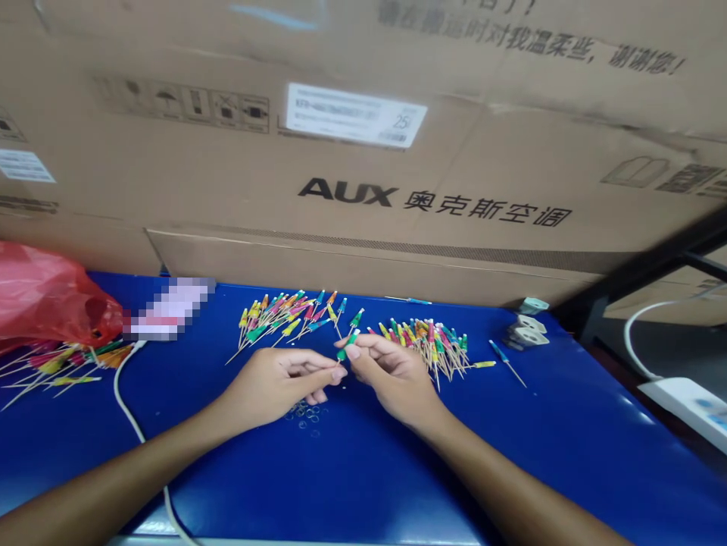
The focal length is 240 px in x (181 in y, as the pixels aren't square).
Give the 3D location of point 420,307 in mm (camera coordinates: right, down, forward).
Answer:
(111, 93, 528)

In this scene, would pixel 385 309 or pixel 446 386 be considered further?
pixel 385 309

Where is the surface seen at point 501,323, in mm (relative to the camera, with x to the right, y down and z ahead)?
(271, 134, 548)

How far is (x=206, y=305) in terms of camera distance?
16.15 inches

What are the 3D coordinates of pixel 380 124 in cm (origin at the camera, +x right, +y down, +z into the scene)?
(1.7, -21.5, 26.7)

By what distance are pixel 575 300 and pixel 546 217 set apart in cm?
31.1

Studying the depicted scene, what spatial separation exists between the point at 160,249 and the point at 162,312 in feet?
0.476

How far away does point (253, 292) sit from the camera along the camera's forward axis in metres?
0.450

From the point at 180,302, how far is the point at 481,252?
53.1cm

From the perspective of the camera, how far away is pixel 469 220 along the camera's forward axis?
0.389 meters

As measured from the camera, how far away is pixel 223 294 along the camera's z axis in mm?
432

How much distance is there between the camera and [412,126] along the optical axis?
27.4 cm

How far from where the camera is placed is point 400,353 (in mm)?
278

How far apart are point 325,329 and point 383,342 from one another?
0.159 metres

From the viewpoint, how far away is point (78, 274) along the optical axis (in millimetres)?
326

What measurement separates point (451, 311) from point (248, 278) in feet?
1.386

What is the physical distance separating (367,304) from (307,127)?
0.385 meters

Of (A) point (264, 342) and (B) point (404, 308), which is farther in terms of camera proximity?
(B) point (404, 308)

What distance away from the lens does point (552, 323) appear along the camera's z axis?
0.589m

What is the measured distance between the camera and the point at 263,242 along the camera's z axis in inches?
15.02
